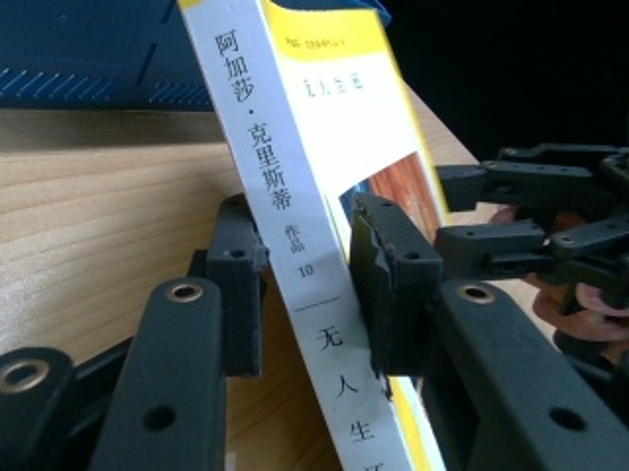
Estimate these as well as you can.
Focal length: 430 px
Estimate how far from the lens the spot at (130,87) is.
(A) 9.9 centimeters
(B) 20.0 centimeters
(C) 4.9 centimeters
-> B
Which is farther from the spot the photo was taken from, the spot at (14,50) or the spot at (221,279)?
(A) the spot at (221,279)
(B) the spot at (14,50)
-> B
Pick the nearer of the spot at (396,303) and the spot at (83,430).
(A) the spot at (83,430)
(B) the spot at (396,303)
-> A
Give the depth of the spot at (244,69) relative to the camera.
(A) 5.9 centimeters
(B) 3.6 centimeters
(C) 9.7 centimeters
(D) 16.0 centimeters
-> C
Work out how far the spot at (380,362) is from the camera's viewpoint.
(A) 4.0 centimeters
(B) 13.9 centimeters
(C) 9.2 centimeters
(D) 6.1 centimeters
-> C
